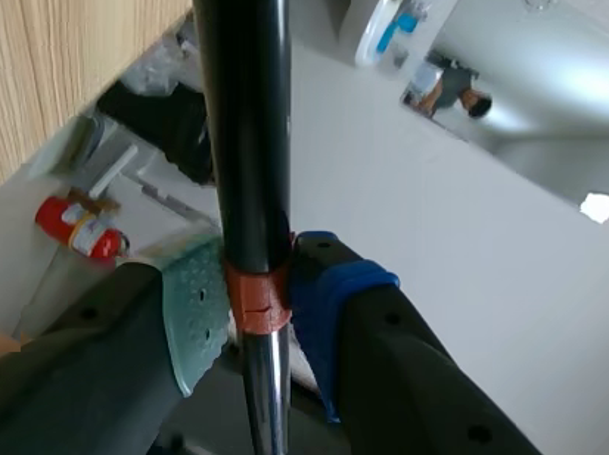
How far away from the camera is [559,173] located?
221.3cm

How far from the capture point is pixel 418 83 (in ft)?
7.274

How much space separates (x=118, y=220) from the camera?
2337 mm

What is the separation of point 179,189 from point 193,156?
0.322 meters

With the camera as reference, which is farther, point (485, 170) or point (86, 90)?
point (485, 170)

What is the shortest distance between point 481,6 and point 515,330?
127.5 centimetres

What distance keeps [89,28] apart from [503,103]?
6.964 feet

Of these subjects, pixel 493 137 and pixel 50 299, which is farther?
pixel 50 299

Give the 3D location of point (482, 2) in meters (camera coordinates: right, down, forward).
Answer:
(0.670, -0.848, 2.151)

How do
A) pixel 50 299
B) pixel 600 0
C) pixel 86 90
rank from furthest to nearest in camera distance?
1. pixel 50 299
2. pixel 600 0
3. pixel 86 90

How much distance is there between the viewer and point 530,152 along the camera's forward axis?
2.215 m

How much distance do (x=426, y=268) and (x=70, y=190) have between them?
1439mm

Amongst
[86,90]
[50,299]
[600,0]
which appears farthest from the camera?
[50,299]

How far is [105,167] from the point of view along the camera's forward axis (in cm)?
203.0

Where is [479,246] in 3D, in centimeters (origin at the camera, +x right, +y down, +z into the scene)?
(69.8, 7.7, 228.7)

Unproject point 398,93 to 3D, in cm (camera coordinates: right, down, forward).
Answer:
(36.5, -51.8, 222.9)

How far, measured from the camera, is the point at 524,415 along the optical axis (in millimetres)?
2356

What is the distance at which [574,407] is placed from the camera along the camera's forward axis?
232.7 cm

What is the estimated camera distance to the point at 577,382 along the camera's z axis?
231.3cm

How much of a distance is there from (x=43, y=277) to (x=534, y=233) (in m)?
2.046

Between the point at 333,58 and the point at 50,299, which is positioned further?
the point at 50,299

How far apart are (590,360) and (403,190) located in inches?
40.31

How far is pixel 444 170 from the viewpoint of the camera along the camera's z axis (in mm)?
2259
